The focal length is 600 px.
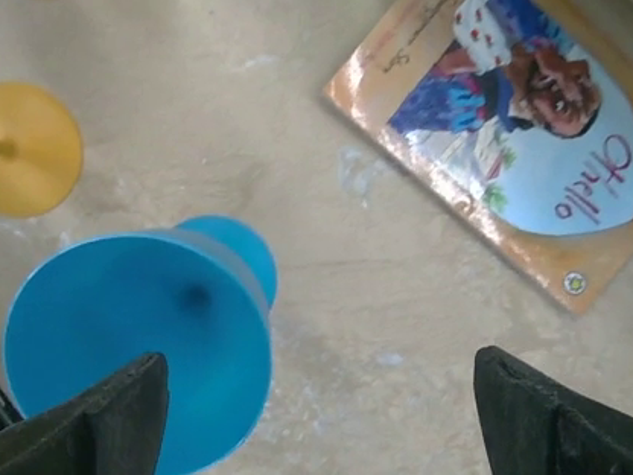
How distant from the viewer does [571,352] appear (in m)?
0.36

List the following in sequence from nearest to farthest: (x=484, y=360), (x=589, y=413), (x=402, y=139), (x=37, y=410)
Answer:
(x=589, y=413) < (x=484, y=360) < (x=37, y=410) < (x=402, y=139)

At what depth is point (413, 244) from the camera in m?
0.35

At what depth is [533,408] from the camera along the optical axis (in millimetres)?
102

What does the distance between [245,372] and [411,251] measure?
163 millimetres

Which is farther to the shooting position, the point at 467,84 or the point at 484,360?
the point at 467,84

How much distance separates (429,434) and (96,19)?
0.31 metres

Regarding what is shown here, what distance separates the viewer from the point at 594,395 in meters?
0.36

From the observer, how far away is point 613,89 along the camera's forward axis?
1.135 feet

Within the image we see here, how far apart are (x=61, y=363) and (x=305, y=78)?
0.21 meters

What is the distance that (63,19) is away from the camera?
34.1 centimetres

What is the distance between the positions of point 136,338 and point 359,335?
0.15 m

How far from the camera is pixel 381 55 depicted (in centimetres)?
33.7

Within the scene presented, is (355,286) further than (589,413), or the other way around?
(355,286)

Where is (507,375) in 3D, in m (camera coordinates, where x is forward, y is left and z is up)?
(0.117, -0.038, -0.028)

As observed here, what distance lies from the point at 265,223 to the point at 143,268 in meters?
0.13

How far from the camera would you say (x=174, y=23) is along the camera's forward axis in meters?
0.34

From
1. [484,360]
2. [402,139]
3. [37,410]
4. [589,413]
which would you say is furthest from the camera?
[402,139]

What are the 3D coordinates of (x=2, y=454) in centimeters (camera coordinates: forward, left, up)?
(8.1, 4.4, -3.0)

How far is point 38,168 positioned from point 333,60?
0.583 feet

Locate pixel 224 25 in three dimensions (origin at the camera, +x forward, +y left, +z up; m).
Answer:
(0.344, 0.051, 0.118)

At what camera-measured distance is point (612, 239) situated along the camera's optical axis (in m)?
0.35

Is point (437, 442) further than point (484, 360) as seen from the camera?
Yes
